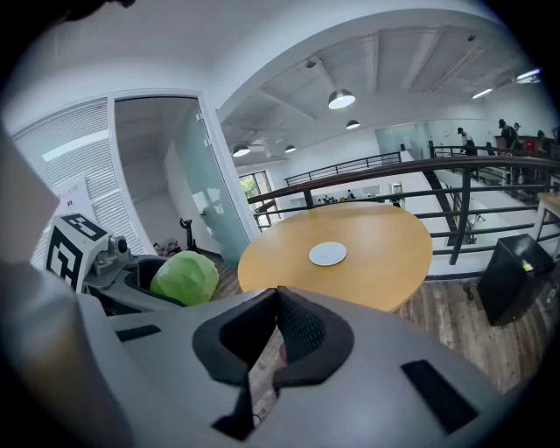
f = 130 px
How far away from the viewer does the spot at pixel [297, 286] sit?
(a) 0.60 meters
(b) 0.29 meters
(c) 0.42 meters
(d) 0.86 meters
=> (c) 0.42 meters
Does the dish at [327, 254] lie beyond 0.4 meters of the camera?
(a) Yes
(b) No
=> (a) Yes
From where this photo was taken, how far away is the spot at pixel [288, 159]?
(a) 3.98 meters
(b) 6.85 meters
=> (b) 6.85 meters
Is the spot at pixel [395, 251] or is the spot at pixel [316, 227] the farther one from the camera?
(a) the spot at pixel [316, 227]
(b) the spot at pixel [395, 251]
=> (a) the spot at pixel [316, 227]
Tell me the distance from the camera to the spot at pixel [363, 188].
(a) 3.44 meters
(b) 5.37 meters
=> (b) 5.37 meters
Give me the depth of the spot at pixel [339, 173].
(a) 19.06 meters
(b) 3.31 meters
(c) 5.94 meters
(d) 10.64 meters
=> (c) 5.94 meters
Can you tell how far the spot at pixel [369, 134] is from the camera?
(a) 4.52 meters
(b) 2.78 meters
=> (a) 4.52 meters
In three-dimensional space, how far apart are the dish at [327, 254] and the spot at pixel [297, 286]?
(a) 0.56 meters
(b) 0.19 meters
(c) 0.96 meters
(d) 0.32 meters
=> (b) 0.19 meters
